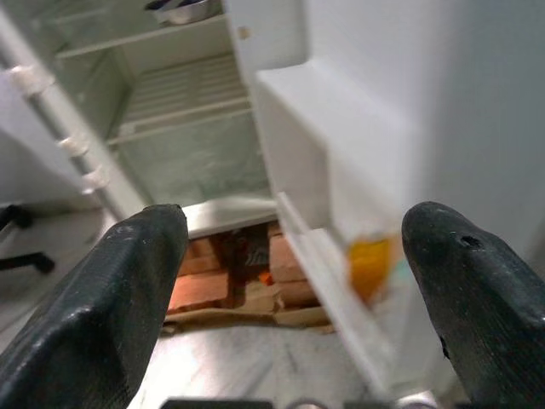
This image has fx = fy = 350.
What is the distance between the camera and the surface at (167, 226) (mm)?
Answer:
87 millimetres
What is the depth value of the surface at (152, 248) (mm)?
Answer:
76 millimetres
distance camera the surface at (146, 198)
Give it in mm.
Answer:
818 millimetres
Which is closest to the camera between the surface at (261, 256) and the surface at (530, 310)?
Answer:
the surface at (530, 310)
How far back from the lens is the surface at (486, 365) (mm)?
Answer:
67 millimetres
